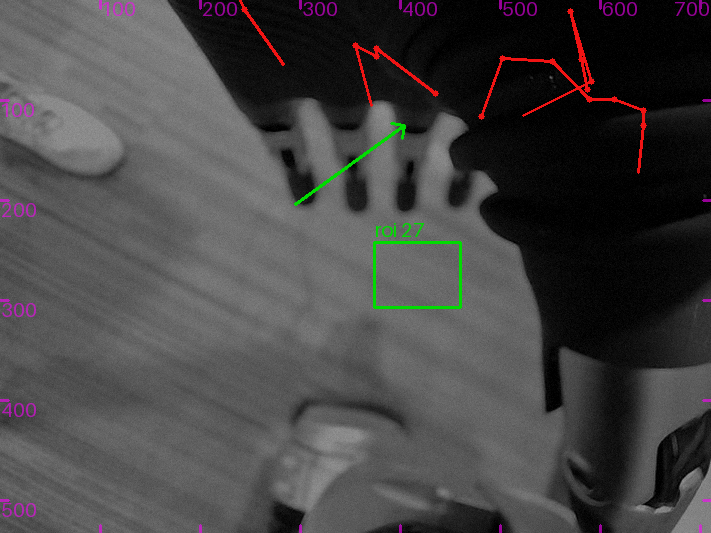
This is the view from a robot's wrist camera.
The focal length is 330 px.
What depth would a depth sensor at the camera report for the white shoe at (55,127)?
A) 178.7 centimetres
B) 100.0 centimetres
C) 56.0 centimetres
C) 56.0 centimetres

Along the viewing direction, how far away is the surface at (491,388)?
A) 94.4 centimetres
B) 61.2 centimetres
B) 61.2 centimetres

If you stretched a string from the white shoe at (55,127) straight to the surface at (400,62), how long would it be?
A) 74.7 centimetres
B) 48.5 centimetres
A) 74.7 centimetres

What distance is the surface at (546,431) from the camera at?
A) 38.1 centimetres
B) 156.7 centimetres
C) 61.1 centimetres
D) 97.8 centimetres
C) 61.1 centimetres

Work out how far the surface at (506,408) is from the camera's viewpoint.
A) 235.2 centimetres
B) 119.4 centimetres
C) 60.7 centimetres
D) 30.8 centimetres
C) 60.7 centimetres

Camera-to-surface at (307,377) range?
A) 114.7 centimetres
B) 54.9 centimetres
B) 54.9 centimetres

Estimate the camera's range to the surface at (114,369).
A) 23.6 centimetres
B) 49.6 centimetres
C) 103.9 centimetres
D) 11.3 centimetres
B) 49.6 centimetres

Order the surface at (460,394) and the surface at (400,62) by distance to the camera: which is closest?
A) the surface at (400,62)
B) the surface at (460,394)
A) the surface at (400,62)

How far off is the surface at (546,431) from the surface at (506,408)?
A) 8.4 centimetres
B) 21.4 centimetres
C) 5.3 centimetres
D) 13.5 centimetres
A) 8.4 centimetres

